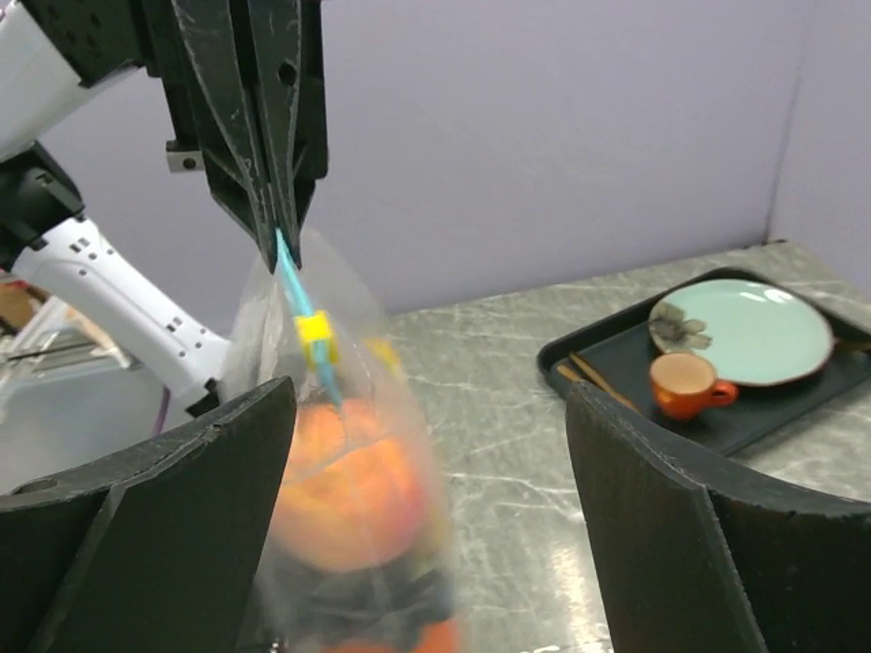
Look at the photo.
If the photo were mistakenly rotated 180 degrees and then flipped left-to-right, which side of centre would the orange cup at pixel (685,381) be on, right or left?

right

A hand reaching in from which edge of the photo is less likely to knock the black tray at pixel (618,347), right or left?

left

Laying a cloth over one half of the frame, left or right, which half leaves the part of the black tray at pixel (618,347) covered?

right

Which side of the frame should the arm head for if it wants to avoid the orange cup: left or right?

left

